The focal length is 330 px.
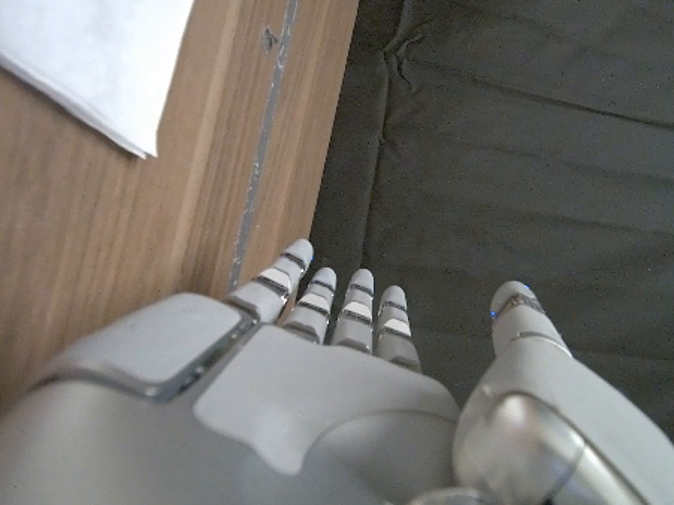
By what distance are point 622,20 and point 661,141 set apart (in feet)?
0.649

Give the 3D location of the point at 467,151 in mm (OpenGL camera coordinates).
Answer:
(213, 151, -524)

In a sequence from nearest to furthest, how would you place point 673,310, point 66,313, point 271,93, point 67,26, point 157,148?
point 67,26 → point 66,313 → point 157,148 → point 271,93 → point 673,310

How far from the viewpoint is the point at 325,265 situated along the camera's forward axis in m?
0.533

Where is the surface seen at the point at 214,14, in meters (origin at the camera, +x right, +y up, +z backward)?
(-0.057, 0.105, -0.174)

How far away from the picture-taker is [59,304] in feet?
0.398

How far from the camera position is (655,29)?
20.11 inches

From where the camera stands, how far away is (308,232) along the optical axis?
1.659ft

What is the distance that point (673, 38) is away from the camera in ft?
1.667

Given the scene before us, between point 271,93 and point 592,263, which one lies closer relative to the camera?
point 271,93

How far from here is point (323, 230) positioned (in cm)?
53.5

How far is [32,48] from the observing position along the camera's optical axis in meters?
0.095

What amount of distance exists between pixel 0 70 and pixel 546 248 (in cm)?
59.7

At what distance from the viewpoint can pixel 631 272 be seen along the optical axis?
19.60 inches

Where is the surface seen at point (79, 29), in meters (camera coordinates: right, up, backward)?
(-0.070, 0.057, -0.106)

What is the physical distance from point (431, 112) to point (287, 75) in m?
0.315

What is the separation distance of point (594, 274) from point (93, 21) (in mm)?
642

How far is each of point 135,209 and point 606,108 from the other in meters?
0.675

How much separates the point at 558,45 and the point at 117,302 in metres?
0.677

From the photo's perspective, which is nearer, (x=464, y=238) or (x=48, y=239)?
(x=48, y=239)

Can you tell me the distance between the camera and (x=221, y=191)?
216 millimetres

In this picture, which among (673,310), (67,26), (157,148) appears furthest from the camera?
(673,310)

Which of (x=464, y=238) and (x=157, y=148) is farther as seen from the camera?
(x=464, y=238)
